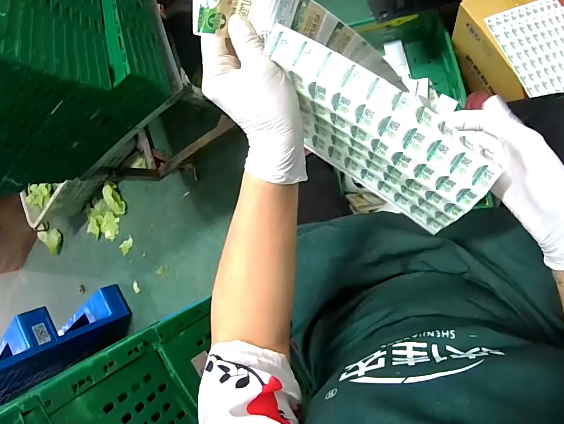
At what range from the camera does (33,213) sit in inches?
53.36

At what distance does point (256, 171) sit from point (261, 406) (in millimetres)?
194

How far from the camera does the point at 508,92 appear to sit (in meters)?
0.678

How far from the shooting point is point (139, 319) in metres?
1.446

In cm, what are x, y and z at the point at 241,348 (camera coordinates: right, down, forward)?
(-4.3, 12.8, 33.1)

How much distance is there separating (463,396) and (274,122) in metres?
0.247

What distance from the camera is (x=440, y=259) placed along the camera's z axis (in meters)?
0.454

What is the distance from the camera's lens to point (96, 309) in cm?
140.9

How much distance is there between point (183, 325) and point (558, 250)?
19.25 inches

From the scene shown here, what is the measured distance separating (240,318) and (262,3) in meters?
0.277

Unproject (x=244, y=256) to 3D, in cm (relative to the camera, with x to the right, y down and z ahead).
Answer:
(-3.4, 3.9, 32.9)

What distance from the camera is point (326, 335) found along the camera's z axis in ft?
1.659

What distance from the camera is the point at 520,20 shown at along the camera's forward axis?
1.898 feet

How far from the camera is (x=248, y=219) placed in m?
0.324

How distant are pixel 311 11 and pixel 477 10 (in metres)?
0.541

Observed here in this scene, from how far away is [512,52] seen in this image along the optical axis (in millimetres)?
594

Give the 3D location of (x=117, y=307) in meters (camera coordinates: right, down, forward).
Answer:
(-0.721, 0.376, 1.416)
